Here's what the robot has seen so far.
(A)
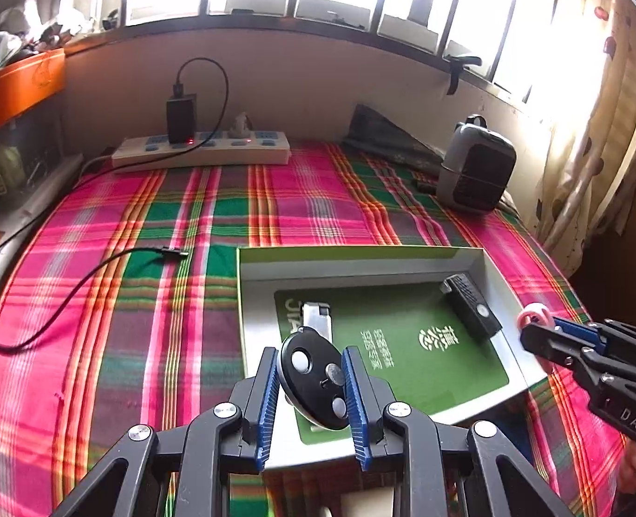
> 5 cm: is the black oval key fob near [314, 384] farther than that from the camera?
yes
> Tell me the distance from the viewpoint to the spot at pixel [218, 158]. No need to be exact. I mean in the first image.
About 36 cm.
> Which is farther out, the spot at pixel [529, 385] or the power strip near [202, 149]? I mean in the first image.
The more distant is the power strip near [202, 149].
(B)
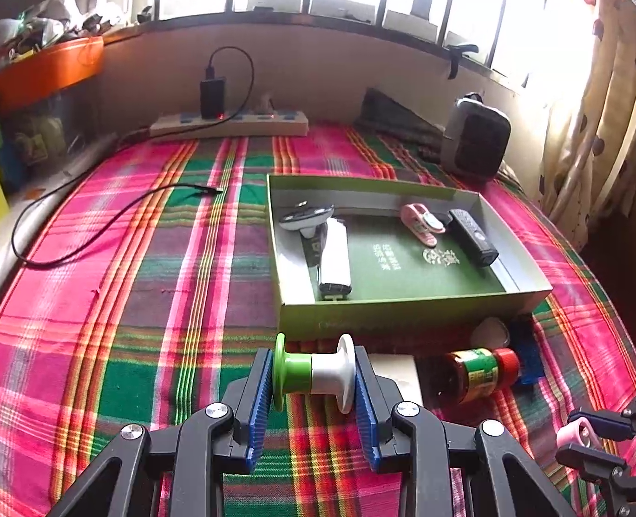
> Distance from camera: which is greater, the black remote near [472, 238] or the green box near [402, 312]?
The black remote is the farther one.
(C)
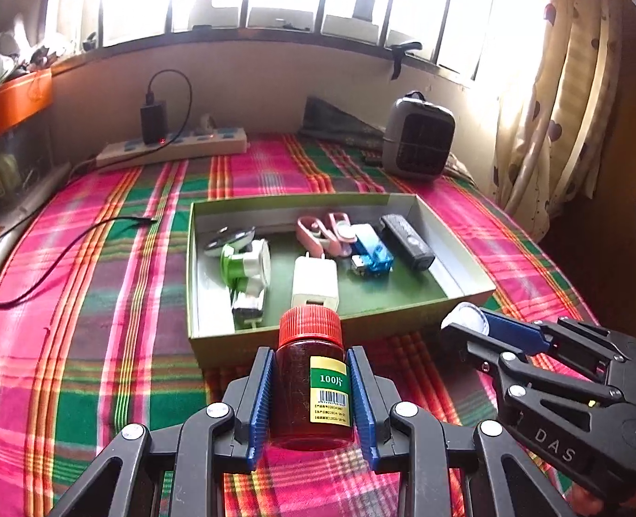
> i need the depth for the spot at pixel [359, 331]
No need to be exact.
I'd estimate 18 cm.
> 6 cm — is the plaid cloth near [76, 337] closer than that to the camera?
no
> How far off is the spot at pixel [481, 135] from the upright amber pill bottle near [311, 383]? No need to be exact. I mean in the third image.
Around 82 cm, point to point.
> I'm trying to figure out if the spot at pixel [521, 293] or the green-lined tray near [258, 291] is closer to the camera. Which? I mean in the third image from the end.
That's the green-lined tray near [258, 291].
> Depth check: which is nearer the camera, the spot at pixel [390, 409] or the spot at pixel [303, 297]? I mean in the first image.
The spot at pixel [390, 409] is closer to the camera.
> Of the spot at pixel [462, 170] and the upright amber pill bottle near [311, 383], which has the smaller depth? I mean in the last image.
That's the upright amber pill bottle near [311, 383].
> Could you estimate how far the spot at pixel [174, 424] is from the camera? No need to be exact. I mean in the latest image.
About 13 cm from the camera.
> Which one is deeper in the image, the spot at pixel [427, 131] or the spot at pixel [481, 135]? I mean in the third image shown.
The spot at pixel [481, 135] sits farther back.
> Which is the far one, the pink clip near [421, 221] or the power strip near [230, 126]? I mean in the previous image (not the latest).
It would be the power strip.
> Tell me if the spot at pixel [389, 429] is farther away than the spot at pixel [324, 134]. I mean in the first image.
no
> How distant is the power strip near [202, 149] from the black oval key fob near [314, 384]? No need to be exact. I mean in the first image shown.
The distance is about 35 cm.
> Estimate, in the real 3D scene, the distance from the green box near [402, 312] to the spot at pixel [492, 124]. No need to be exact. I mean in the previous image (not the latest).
It's about 39 cm.
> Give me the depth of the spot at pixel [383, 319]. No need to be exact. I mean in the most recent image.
It's 18 cm away.
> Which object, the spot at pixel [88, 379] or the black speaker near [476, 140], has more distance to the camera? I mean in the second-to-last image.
The black speaker near [476, 140].
